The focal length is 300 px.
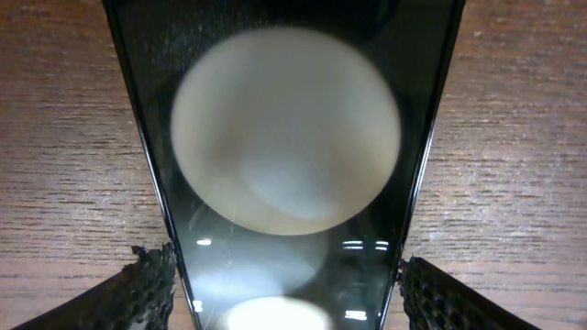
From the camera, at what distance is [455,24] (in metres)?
0.07

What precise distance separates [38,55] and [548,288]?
175 millimetres

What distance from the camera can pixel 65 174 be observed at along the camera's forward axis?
8.9 cm

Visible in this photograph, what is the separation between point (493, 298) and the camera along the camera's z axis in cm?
11.1

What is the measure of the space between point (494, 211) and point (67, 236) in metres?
0.14

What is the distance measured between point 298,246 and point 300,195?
0.02m

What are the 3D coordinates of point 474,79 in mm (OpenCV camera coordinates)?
(44, -21, 72)

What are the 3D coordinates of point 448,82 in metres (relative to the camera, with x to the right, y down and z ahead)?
(0.038, -0.020, 0.073)

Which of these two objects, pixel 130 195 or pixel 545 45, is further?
pixel 130 195

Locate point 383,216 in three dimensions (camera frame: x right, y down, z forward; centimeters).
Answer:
(2.7, 1.5, 8.8)

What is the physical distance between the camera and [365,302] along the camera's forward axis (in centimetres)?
10.6

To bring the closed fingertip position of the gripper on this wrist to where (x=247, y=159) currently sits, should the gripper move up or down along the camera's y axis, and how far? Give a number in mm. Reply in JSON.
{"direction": "up", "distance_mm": 35}

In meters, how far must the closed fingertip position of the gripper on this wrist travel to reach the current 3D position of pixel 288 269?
0.003

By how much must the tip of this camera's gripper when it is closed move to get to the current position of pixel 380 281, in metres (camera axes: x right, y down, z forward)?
(0.030, 0.006, 0.005)

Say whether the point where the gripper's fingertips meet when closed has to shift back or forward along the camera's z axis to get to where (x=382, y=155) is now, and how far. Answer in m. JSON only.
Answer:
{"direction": "back", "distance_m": 0.017}

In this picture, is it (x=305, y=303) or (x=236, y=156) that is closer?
(x=236, y=156)

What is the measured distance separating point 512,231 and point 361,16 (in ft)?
0.27

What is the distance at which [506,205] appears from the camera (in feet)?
0.30

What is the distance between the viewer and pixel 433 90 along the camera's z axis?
0.235 ft

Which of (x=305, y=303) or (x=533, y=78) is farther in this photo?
(x=305, y=303)

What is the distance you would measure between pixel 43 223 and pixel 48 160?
0.03 meters

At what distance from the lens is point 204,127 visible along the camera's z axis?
0.07m

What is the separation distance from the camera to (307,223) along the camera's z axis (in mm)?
88

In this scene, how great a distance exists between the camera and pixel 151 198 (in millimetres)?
92

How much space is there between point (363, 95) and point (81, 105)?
0.07 meters
